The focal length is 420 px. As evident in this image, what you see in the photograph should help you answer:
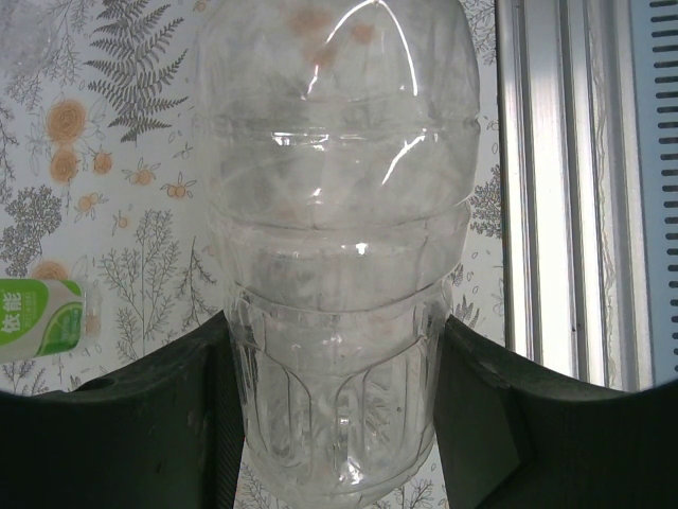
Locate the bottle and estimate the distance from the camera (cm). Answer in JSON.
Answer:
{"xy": [337, 266], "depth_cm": 8.8}

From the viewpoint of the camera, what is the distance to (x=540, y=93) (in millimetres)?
303

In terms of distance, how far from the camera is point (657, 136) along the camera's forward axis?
0.941 ft

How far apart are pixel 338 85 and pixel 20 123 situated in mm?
420

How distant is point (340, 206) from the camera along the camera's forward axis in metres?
0.089

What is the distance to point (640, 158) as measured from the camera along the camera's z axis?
0.943 feet

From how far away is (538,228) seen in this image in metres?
0.296

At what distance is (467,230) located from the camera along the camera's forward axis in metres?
0.303

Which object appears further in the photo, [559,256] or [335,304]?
[559,256]

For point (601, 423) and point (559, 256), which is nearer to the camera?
point (601, 423)

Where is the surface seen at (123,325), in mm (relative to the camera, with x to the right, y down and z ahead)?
(-177, 58, 345)

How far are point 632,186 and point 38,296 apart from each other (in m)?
0.423

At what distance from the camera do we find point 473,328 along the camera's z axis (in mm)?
298

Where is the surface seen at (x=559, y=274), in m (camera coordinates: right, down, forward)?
(0.159, 0.013, 0.291)

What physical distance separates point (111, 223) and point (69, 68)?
0.503 feet

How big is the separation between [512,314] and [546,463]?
0.253 m

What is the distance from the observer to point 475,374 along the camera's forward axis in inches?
3.48

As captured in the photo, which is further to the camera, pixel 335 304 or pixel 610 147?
pixel 610 147
